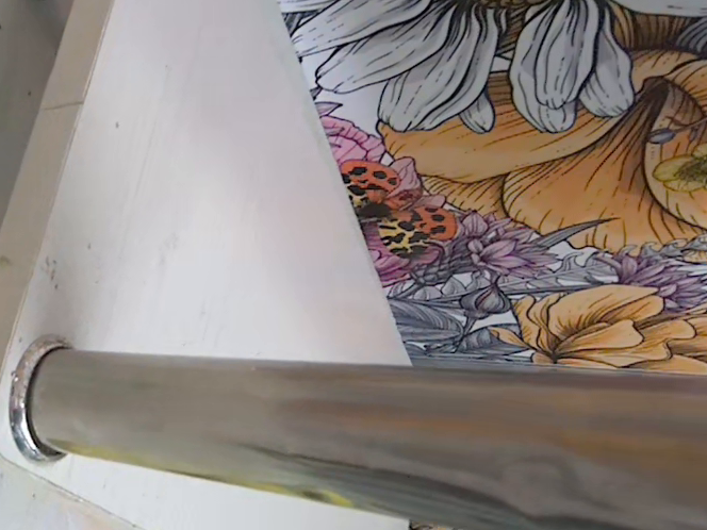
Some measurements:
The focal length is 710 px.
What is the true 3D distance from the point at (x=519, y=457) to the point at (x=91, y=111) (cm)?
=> around 13 cm
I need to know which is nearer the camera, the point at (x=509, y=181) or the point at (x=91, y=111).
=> the point at (x=91, y=111)
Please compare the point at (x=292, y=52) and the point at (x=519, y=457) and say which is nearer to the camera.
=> the point at (x=519, y=457)
